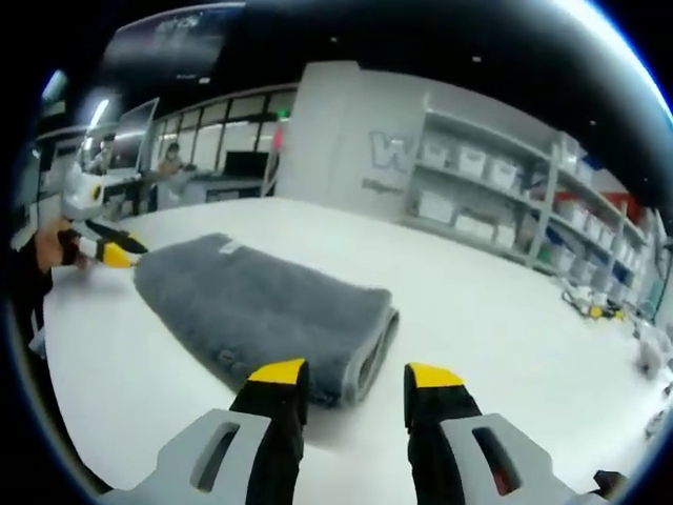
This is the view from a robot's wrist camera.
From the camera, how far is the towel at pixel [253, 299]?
It's about 0.218m away.

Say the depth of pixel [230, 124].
About 3.236m.

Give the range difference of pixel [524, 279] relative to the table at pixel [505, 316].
Roughly 0.307m.

